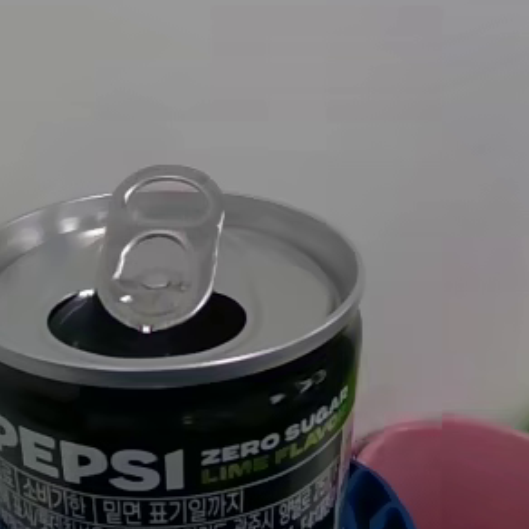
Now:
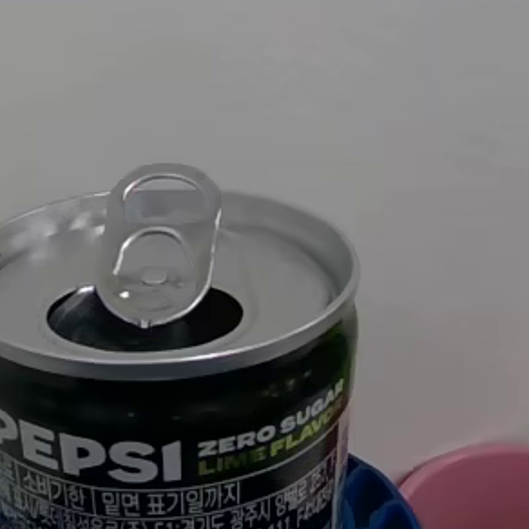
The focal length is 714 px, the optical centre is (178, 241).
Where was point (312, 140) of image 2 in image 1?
[333, 136]
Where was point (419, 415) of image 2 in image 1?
[387, 383]
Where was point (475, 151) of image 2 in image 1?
[451, 160]
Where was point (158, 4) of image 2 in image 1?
[237, 16]
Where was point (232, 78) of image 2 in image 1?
[282, 80]
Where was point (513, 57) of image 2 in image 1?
[486, 87]
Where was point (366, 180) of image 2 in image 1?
[369, 174]
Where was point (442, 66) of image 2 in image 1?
[434, 88]
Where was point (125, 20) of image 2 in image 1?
[212, 26]
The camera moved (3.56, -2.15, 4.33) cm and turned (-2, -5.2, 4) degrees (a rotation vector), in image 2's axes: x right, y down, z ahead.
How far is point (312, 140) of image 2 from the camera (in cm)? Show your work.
In image 1: (333, 136)
Lens distortion: small
Without the rotation = (333, 136) rotated by (2, 5.2, -4) degrees = (395, 94)
Disparity in x = 395 - 312 = 83 px
Pixels from centre = 395 - 178 = 217 px
Depth = (focal length · move right - pixels from centre · move ahead) / disparity = (714 · 3.56 - 217 · 4.33) / 83 = (2541.84 - 939.61) / 83 = 1602.23 / 83 = 19.3 cm
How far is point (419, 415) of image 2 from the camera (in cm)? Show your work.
In image 1: (387, 383)
Lens distortion: small
Without the rotation = (387, 383) rotated by (2, 5.2, -4) degrees = (467, 344)
Disparity in y = 344 - 415 = -71 px
Pixels from centre = 344 - 241 = 103 px
Depth = (focal length · move down - pixels from centre · move ahead) / disparity = (714 · (-2.15) - 103 · 4.33) / (-71) = (-1535.1 - 445.99) / (-71) = -1981.09 / (-71) = 27.9 cm
